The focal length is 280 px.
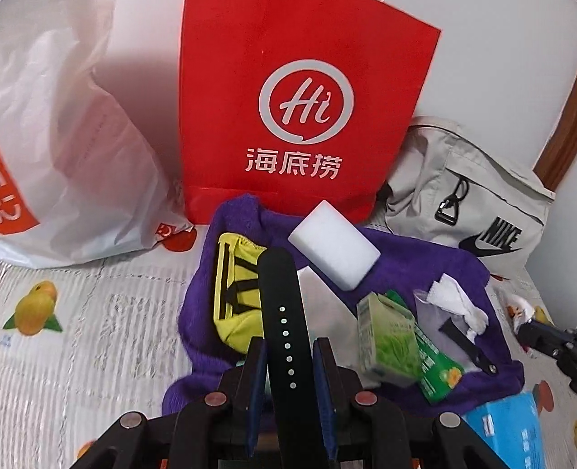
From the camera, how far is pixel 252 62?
0.653 ft

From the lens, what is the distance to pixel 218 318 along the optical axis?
7.83 inches

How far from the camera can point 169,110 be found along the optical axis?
309 millimetres

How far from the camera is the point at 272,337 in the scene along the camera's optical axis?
0.122 m

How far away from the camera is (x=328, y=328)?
0.664 ft

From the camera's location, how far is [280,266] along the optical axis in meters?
0.149

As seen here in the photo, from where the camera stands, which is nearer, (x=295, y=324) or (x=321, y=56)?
(x=295, y=324)

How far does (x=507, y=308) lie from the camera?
0.326m

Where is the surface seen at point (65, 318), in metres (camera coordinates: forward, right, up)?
(0.195, -0.215, -0.070)

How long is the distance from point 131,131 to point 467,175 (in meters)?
0.371

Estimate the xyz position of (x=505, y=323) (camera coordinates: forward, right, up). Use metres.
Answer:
(0.303, 0.323, -0.117)

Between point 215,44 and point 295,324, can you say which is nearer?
point 295,324

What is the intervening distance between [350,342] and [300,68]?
0.759ft

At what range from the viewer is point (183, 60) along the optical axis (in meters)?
0.190

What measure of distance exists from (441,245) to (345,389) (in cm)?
31.0

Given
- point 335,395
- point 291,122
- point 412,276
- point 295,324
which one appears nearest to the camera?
point 335,395

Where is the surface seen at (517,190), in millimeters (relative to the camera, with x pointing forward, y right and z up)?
(309, 340, 82)

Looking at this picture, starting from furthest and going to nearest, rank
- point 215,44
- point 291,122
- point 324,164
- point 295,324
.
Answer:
point 324,164, point 291,122, point 215,44, point 295,324

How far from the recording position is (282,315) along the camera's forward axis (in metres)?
0.130

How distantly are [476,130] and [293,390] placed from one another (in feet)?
1.700

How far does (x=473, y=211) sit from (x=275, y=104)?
0.272 meters

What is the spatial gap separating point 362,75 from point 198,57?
140 mm

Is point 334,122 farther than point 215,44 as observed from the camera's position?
Yes
